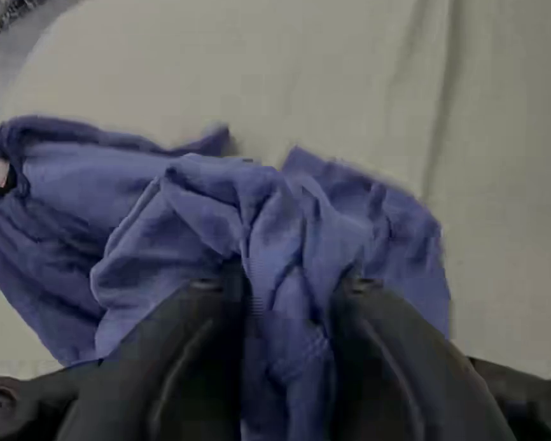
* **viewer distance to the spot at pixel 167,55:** 62.2 cm
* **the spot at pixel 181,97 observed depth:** 53.5 cm
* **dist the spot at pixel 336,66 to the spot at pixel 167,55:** 36.7 cm
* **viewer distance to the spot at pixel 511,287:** 25.9 cm
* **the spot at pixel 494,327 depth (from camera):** 25.5 cm
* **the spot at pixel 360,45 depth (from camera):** 42.7 cm
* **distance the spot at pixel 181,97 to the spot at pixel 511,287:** 50.7 cm
